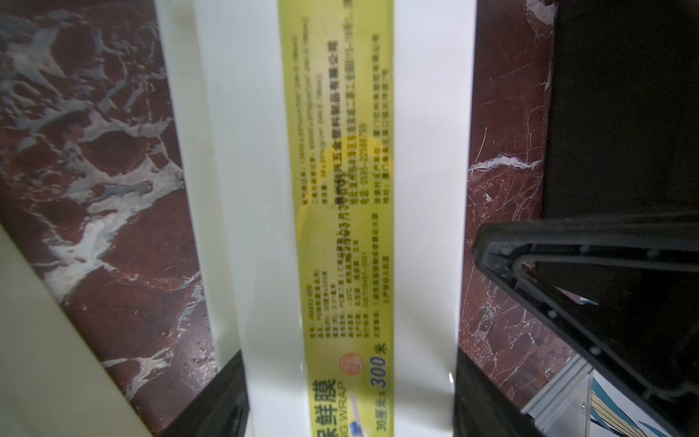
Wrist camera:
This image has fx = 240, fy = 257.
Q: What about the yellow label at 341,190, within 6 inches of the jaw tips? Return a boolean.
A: True
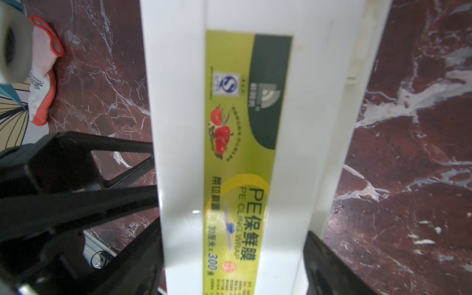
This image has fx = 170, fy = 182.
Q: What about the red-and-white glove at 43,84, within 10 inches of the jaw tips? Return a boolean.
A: False
